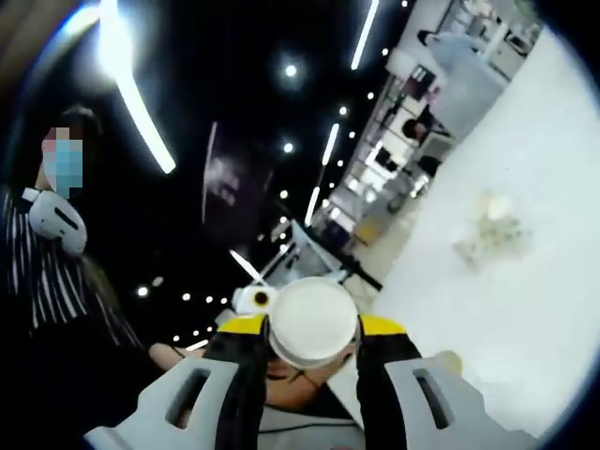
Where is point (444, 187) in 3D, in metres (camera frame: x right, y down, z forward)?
(0.579, -0.173, 0.707)

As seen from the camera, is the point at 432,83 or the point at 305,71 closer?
the point at 432,83

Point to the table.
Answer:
[506, 328]

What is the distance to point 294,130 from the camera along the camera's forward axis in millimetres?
3394

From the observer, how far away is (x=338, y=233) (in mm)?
5837

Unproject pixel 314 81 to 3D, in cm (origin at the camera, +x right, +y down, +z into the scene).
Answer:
(6.6, -254.2, 276.3)

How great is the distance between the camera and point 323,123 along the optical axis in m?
3.835

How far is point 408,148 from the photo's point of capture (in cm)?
469.5

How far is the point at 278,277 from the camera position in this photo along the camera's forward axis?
6.069m

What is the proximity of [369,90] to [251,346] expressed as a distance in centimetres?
557.4

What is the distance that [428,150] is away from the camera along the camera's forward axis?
5.512 feet

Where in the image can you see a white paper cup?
[312, 317]

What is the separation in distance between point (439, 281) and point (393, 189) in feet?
16.918

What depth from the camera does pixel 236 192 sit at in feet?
2.486

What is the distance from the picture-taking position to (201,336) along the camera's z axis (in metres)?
4.938

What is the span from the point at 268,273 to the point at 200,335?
10.313 feet

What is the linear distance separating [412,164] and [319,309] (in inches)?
214.60

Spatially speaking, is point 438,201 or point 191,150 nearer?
point 438,201

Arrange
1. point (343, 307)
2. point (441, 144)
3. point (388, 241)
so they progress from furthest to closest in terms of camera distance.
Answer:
point (388, 241) > point (441, 144) > point (343, 307)
